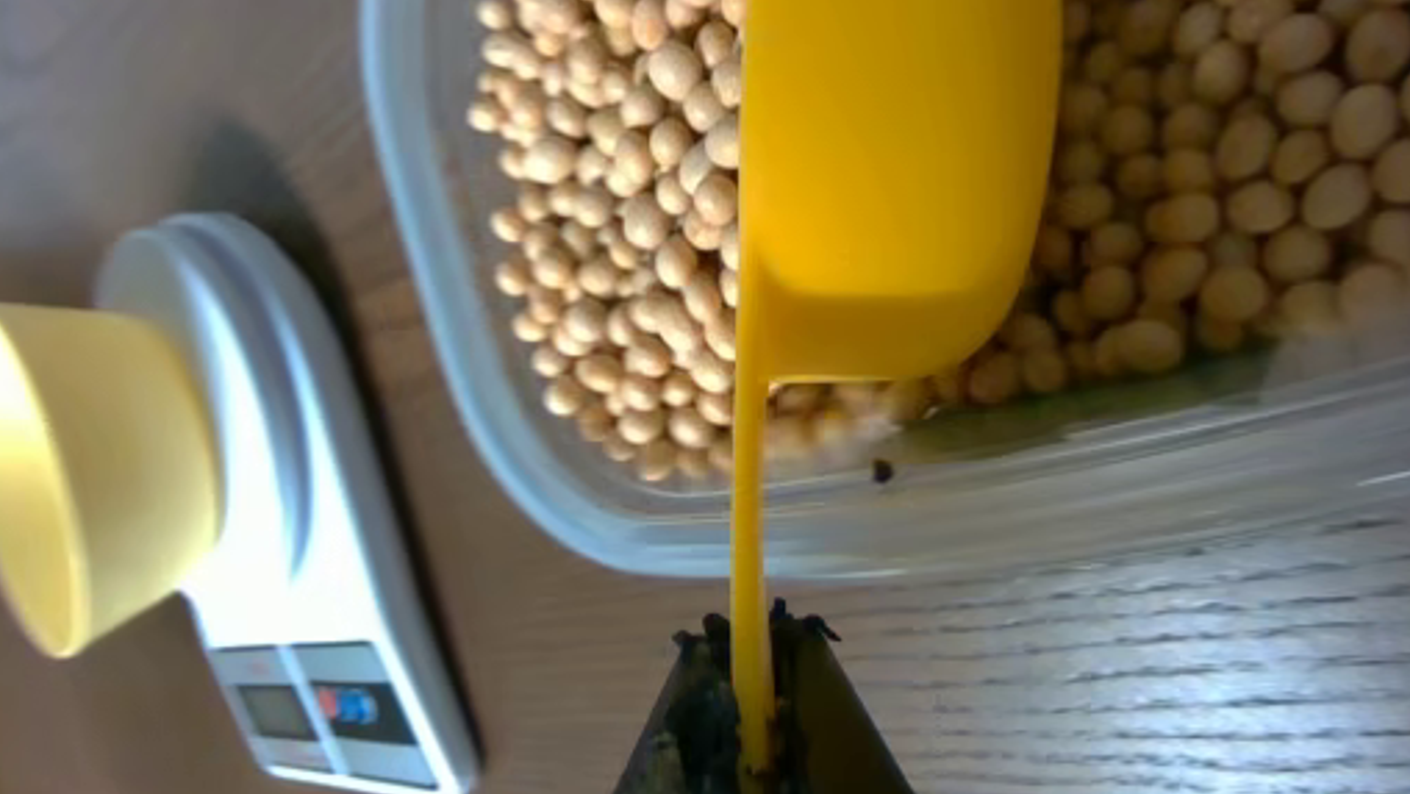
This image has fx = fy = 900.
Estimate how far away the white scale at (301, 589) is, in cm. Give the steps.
Physical span ~ 21.6 cm
Opposite edges: (176, 216), (370, 793)
Apparent span = sqrt((370 - 176)**2 + (793 - 216)**2) = 609 px
Depth = focal length * physical span / apparent span = 900 * 21.6 / 609 = 31.9 cm
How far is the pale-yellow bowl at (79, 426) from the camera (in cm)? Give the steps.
Physical span ~ 10.0 cm
Opposite edges: (48, 308), (126, 618)
Apparent span = sqrt((126 - 48)**2 + (618 - 308)**2) = 320 px
Depth = focal length * physical span / apparent span = 900 * 10.0 / 320 = 28.1 cm
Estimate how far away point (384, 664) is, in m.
0.290
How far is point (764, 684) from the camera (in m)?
0.077
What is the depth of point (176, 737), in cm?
49.6
